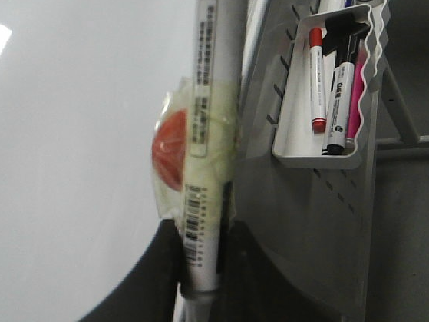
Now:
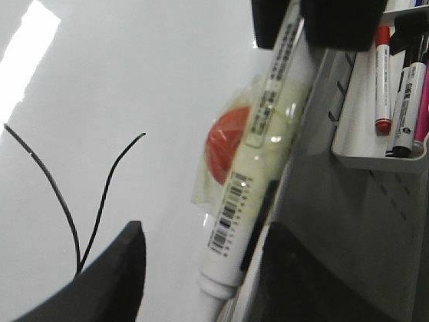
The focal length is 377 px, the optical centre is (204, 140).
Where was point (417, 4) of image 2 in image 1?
[347, 5]
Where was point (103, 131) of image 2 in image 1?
[20, 155]
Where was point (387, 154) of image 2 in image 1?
[323, 152]
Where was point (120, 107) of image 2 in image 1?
[38, 128]
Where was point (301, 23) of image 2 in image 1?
moved
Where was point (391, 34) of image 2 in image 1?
[323, 36]
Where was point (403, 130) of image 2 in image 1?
[335, 128]
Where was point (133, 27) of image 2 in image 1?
[50, 44]
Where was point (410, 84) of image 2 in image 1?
[340, 83]
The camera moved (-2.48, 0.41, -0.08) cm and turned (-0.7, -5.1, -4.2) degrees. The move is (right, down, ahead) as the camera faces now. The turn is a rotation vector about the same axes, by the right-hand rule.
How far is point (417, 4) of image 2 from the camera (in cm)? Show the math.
Same point in image 1: (347, 5)
Lens distortion: small
Corrected for the turn = (347, 5) rotated by (0.7, 5.1, 4.2) degrees = (398, 7)
Shift in x = 398 - 417 = -19 px
Pixels from centre = 398 - 204 = 194 px
Depth = (focal length * move right - pixels from centre * move ahead) / shift = (377 * (-2.48) - 194 * (-0.08)) / (-19) = (-934.96 - (-15.52)) / (-19) = -919.44 / (-19) = 48.4 cm
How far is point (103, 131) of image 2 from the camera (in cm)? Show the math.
Same point in image 1: (20, 155)
Lens distortion: small
Corrected for the turn = (20, 155) rotated by (0.7, 5.1, 4.2) degrees = (60, 138)
Shift in x = 60 - 103 = -43 px
Pixels from centre = 60 - 204 = -144 px
Depth = (focal length * move right - pixels from centre * move ahead) / shift = (377 * (-2.48) - (-144) * (-0.08)) / (-43) = (-934.96 - 11.52) / (-43) = -946.48 / (-43) = 22.0 cm
